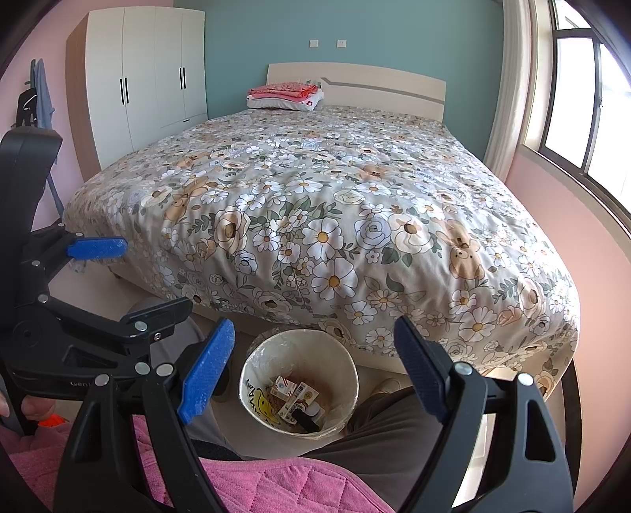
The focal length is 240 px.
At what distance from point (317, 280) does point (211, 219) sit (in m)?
0.247

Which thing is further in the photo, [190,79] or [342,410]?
[190,79]

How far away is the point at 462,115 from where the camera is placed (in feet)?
5.578

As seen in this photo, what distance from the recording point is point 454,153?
96.6 centimetres

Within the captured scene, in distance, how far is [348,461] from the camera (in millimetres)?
216

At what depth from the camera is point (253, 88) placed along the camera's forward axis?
5.946 ft

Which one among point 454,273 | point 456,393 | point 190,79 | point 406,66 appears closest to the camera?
point 456,393

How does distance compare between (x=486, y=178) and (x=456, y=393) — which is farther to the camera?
(x=486, y=178)

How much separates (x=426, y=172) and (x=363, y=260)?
47.9cm

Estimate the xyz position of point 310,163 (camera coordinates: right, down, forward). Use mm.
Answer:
(-8, -279, 674)

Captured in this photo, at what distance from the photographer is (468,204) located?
54.0cm

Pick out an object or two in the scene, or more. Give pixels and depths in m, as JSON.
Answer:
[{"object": "white pillow", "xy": [281, 104], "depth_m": 1.788}, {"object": "cream headboard", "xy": [378, 89], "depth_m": 1.820}]

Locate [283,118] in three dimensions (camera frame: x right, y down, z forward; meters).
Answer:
(-0.201, -0.969, 1.469)

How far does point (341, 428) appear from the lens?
38.9cm

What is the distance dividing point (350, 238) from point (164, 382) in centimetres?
36.5

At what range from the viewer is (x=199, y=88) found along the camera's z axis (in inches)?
84.45

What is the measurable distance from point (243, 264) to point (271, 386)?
35.8cm

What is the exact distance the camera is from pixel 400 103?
183.8 cm
